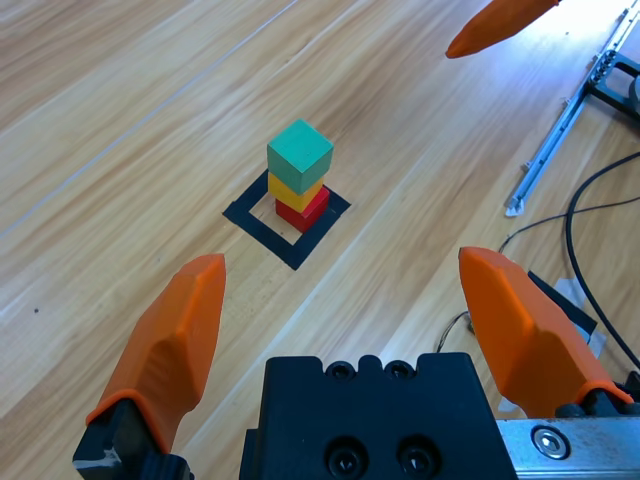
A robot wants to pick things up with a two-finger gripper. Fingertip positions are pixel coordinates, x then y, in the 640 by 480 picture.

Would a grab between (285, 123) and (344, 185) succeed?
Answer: Yes

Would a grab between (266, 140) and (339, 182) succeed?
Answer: Yes

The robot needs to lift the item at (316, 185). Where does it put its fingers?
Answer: [[260, 139], [340, 190]]

